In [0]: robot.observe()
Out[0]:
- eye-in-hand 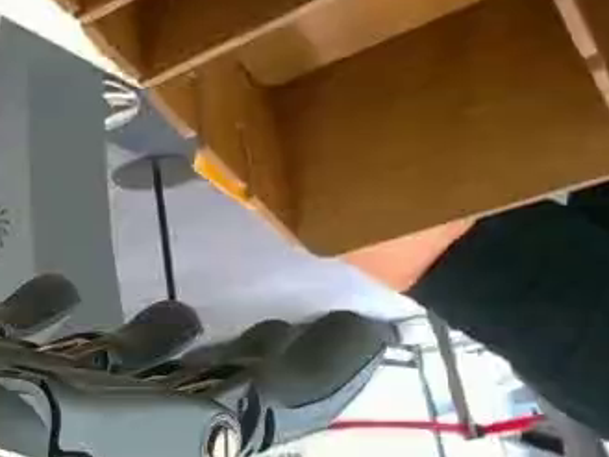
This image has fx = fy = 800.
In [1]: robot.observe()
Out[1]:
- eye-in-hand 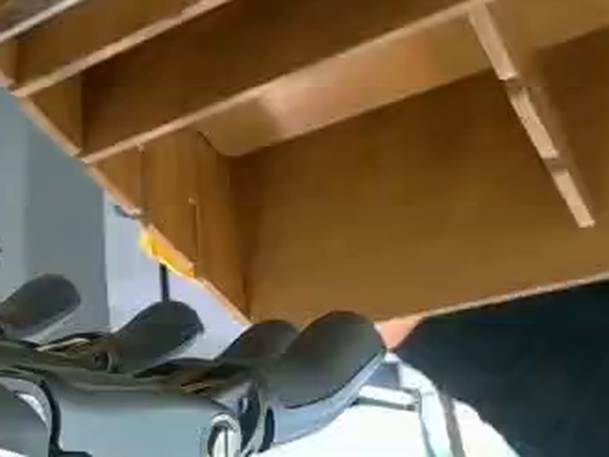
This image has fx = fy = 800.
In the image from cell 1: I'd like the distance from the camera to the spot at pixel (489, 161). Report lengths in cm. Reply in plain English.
I'd say 22.7 cm.
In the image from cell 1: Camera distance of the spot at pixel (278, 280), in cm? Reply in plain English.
24.5 cm or so.
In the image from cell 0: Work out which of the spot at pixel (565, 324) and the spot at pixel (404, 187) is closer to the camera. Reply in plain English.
I'd say the spot at pixel (404, 187).
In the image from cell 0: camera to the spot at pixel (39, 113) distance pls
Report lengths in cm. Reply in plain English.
I'd estimate 129.5 cm.
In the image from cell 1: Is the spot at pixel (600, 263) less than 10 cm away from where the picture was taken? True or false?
False
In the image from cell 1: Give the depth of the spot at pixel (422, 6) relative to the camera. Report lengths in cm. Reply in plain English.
16.2 cm from the camera.
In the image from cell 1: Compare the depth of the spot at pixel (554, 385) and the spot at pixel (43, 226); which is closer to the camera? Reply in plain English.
It's the spot at pixel (554, 385).
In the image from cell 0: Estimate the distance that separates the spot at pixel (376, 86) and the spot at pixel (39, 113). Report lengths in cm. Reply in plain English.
Straight line: 114.8 cm.
